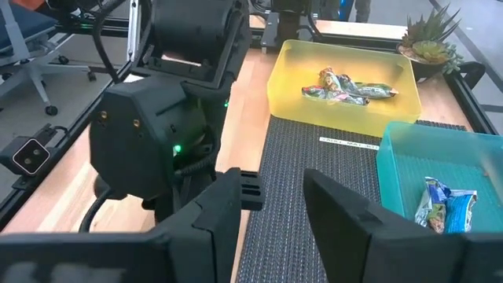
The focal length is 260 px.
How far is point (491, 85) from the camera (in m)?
2.007
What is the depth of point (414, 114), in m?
0.413
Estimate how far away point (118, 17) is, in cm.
70.7
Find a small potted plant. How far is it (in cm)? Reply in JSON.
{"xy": [432, 54], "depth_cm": 50.9}
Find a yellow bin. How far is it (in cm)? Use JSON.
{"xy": [304, 57], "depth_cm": 57.5}
